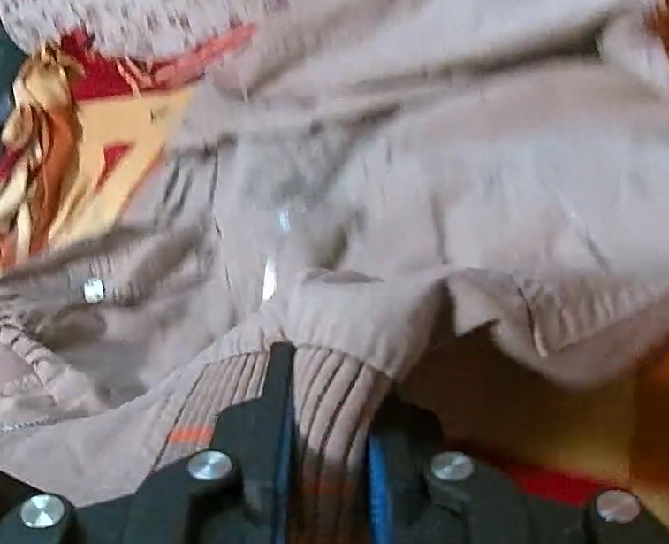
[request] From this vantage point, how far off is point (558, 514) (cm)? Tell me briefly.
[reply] Measured from the camera, point (558, 514) is 8 centimetres away.
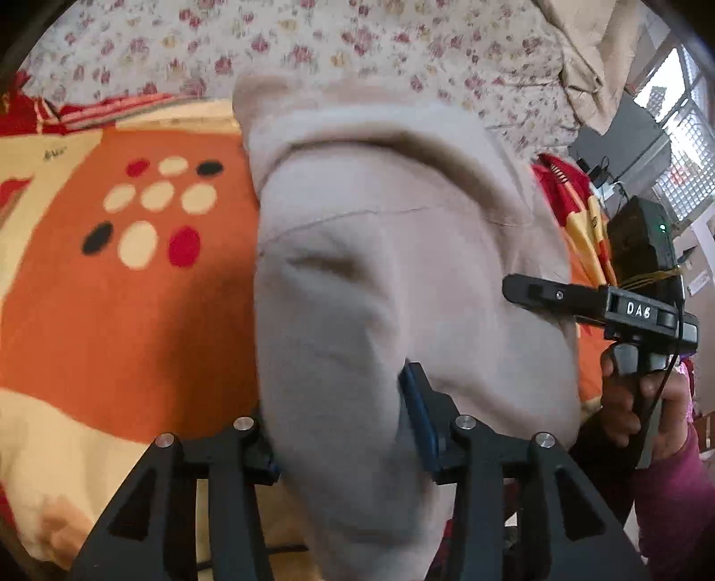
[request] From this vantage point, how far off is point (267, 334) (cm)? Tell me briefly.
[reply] Measured from the camera, point (267, 334) is 11 centimetres away.
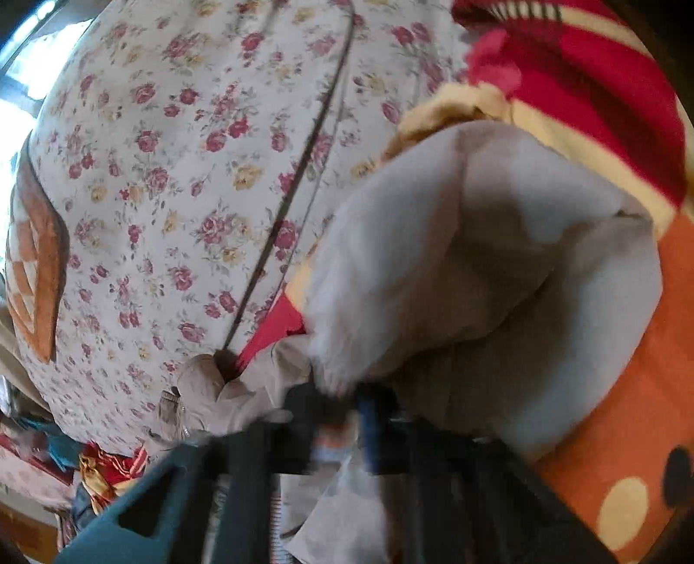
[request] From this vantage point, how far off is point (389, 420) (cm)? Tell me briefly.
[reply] Measured from the camera, point (389, 420) is 8 centimetres away.
